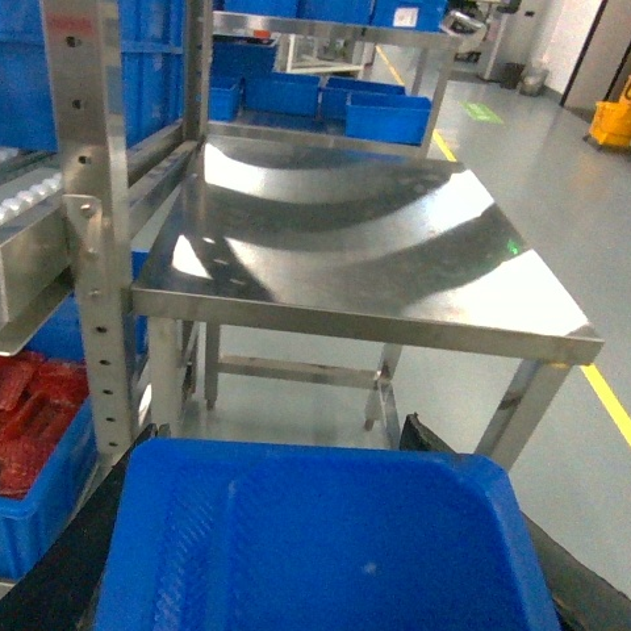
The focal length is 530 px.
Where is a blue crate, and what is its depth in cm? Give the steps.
Location: (425, 565)
Edges: (113, 535), (527, 535)
Apparent size = 527 - 113 = 414 px
Actual size ≈ 4.9 cm
Distance from the camera = focal length * actual size / apparent size = 530 * 4.9 / 414 = 6.3 cm
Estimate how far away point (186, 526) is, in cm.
6.7
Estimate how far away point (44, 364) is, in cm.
105.7
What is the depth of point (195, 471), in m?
0.07
